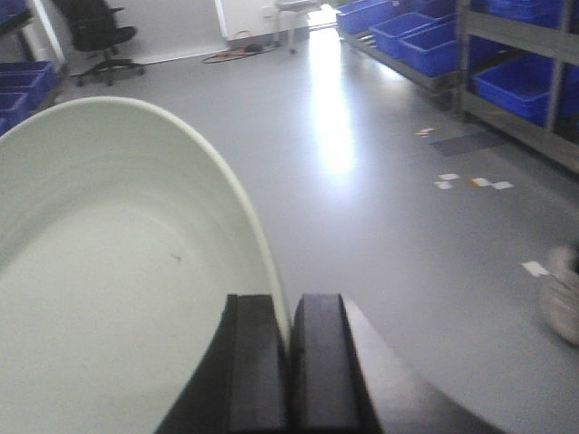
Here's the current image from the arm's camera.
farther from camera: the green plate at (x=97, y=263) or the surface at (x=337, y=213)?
The surface at (x=337, y=213)

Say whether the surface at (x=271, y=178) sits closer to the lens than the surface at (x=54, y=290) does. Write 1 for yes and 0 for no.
0

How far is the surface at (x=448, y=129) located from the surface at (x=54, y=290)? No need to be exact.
Around 2.4m

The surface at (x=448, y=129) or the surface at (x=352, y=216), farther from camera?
The surface at (x=448, y=129)

